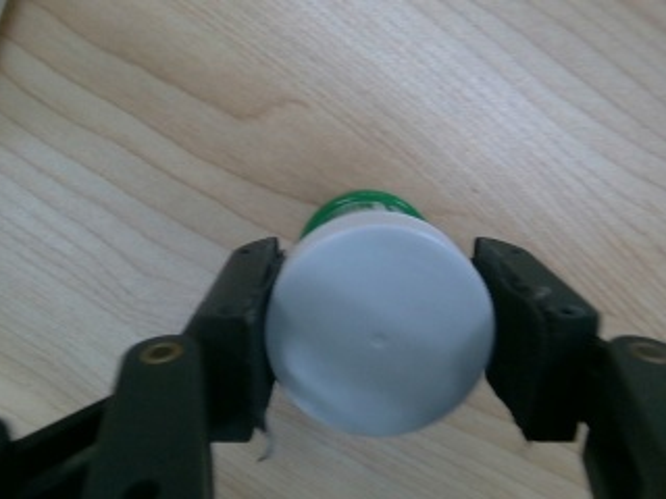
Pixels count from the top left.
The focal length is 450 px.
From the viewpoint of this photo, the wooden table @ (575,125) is 0.120m away.
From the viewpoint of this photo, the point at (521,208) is 0.126m away.
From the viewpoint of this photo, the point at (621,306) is 0.132m away.
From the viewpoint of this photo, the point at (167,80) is 0.120m away.
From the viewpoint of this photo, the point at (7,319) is 0.138m away.
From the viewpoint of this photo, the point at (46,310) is 0.137m away.
